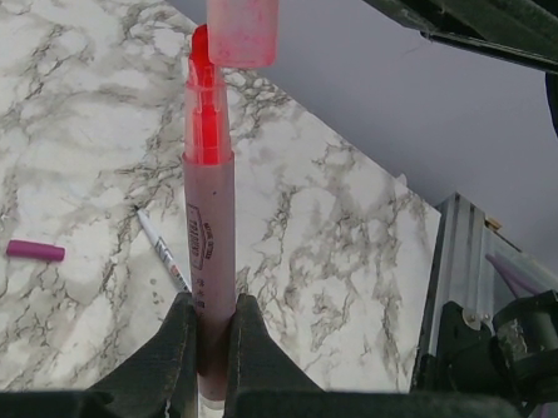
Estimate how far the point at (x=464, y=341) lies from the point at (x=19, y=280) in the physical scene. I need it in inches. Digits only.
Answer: 18.6
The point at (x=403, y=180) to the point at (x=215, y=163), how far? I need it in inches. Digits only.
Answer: 26.6
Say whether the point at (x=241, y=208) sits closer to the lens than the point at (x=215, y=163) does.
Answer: No.
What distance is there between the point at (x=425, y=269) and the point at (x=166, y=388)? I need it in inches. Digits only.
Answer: 23.2
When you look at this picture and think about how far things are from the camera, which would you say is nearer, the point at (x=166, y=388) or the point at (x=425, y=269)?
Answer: point at (x=166, y=388)
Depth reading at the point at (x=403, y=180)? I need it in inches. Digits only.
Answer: 29.5
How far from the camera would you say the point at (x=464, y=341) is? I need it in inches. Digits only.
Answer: 22.4
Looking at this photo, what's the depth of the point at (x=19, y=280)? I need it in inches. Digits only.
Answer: 13.8
